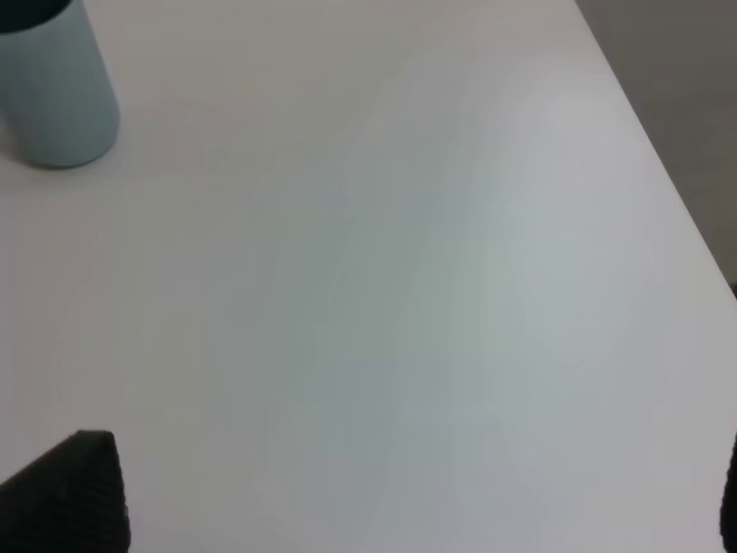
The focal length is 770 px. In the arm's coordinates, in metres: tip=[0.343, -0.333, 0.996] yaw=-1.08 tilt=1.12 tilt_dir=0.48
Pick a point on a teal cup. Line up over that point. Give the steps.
Teal cup: pixel (56, 88)
Where the gripper would land: below the image
Offset right in the image ≈ -0.177 m
Offset up in the image ≈ 0.310 m
Image right, in the arm's axes = (cos(yaw), sin(yaw)) = (cos(-1.08), sin(-1.08)) = (0.471, -0.882)
Image up, in the arm's axes = (-sin(yaw), cos(yaw)) = (0.882, 0.471)
Move = offset right * image right + offset up * image up = -0.177 * (0.471, -0.882) + 0.310 * (0.882, 0.471) = (0.190, 0.302) m
Goal = tip + move = (0.343, -0.333) + (0.190, 0.302) = (0.533, -0.031) m
Length of the move = sqrt(0.190^2 + 0.302^2) = 0.357 m
Lined up before moving (within 0.02 m)? 0.357 >= 0.02, so no
